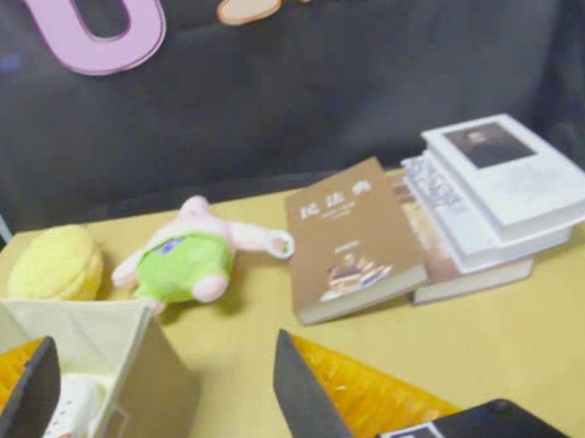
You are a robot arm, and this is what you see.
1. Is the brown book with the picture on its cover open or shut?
The brown book is shut.
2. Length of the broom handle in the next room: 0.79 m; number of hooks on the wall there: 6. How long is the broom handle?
0.79 m
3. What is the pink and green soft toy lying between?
The round yellow object and the brown book
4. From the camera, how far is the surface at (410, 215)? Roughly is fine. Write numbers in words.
sixty-three centimetres
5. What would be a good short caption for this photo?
Soft toys and books on a tabletop
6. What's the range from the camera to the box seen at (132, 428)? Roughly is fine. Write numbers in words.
thirty centimetres
